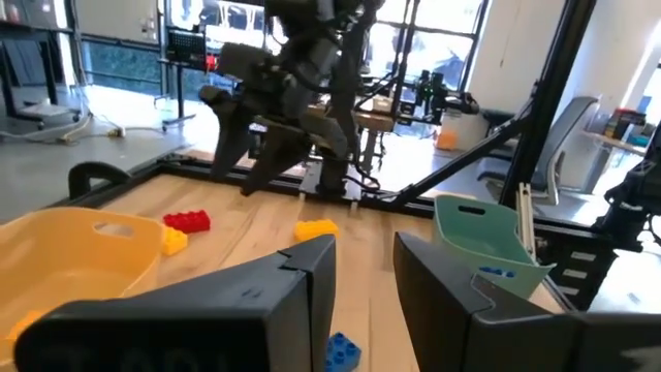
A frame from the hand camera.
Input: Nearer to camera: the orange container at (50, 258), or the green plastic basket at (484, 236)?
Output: the orange container
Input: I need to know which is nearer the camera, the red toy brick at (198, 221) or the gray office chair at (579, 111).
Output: the red toy brick
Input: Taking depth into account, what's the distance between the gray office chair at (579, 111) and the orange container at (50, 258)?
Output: around 2562mm
